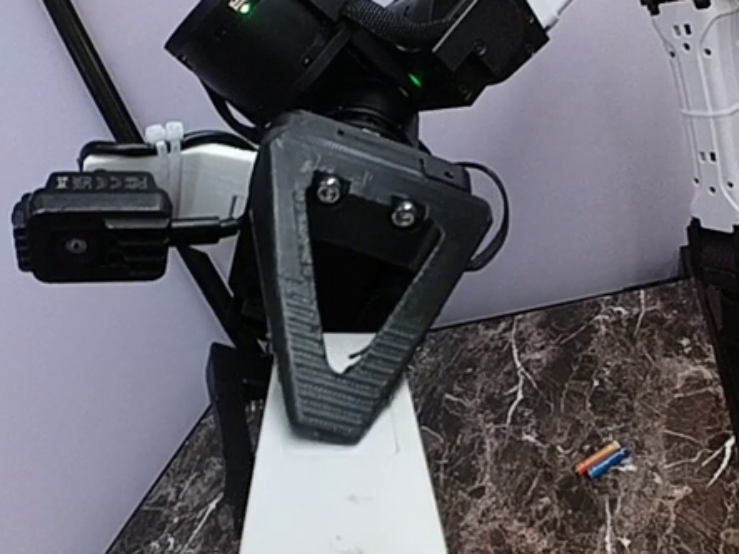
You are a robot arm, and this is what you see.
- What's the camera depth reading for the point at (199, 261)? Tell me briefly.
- About 93.9 cm from the camera.
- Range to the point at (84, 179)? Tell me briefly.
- Depth: 17.0 cm.
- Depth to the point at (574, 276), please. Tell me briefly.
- Roughly 77.3 cm from the viewpoint.
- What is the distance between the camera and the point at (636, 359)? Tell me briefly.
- Maybe 56.2 cm.
